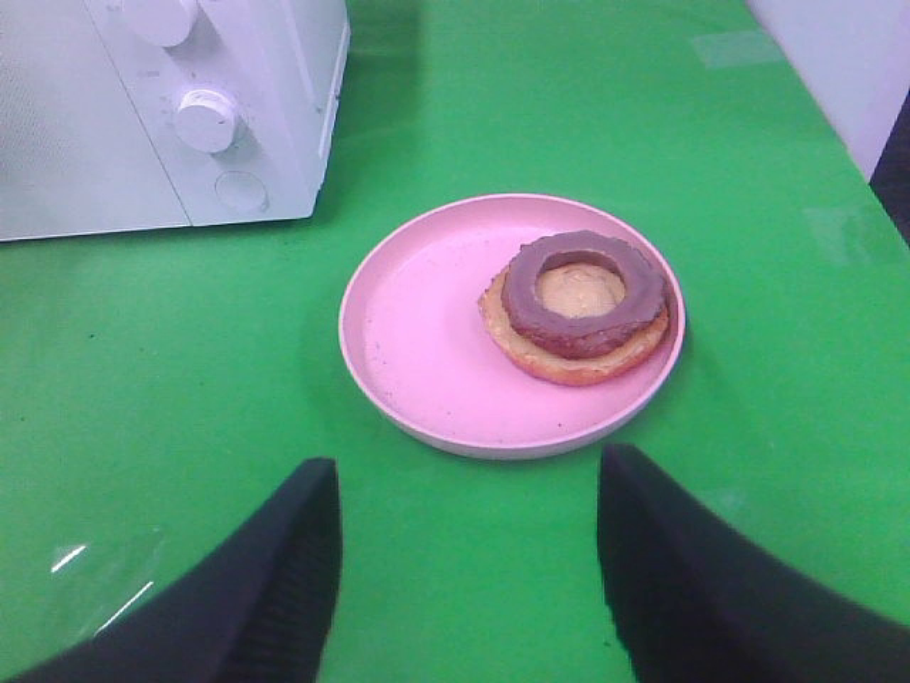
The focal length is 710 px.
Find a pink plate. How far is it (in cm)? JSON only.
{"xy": [413, 342], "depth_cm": 46.2}
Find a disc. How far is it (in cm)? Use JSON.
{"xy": [538, 296], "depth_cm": 43.7}
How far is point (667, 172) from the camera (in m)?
0.56
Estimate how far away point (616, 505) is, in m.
0.11
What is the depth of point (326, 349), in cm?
47.5
